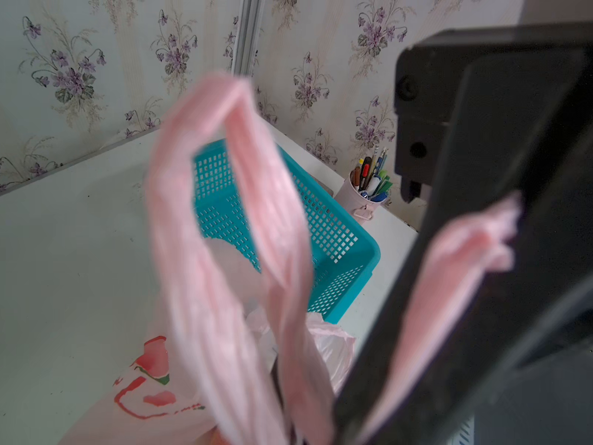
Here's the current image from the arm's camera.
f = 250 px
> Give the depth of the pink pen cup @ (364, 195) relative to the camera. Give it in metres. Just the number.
0.535
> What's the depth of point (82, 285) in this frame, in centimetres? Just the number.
36.8
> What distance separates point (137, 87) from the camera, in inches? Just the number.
21.0
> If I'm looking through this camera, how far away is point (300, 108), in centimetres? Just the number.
75.5
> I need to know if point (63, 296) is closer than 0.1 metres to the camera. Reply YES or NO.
NO
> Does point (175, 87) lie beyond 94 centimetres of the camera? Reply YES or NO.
NO
